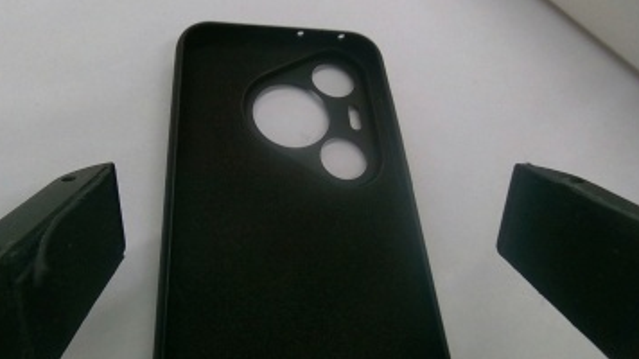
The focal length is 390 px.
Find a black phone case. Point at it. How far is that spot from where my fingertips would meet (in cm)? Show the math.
Where the fingertips would meet: pixel (304, 179), depth ~ 11.2 cm
Black phone case: pixel (298, 306), depth ~ 11.3 cm
Forward = object depth - fingertip depth = 11.3 - 11.2 = 0.1 cm
Right of the fingertips ~ -0.1 cm
Down from the fingertips ~ 3.7 cm
Straight-line distance = sqrt(forward**2 + right**2 + down**2) = sqrt(0.1**2 + (-0.1)**2 + 3.7**2) = 3.7 cm
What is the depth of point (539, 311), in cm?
12.6
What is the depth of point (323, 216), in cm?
12.8
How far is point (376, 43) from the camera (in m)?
0.175
